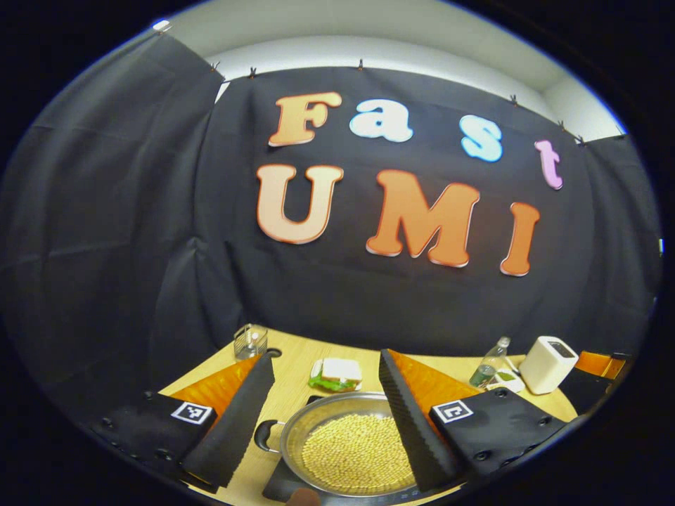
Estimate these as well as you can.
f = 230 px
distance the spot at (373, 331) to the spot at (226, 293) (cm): 61.1
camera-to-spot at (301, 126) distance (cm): 72.4
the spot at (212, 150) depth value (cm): 73.4
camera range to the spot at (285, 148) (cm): 74.0
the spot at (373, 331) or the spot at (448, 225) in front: spot at (448, 225)
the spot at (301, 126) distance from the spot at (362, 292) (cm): 73.3
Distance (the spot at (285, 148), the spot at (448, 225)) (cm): 65.3
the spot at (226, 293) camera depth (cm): 83.2
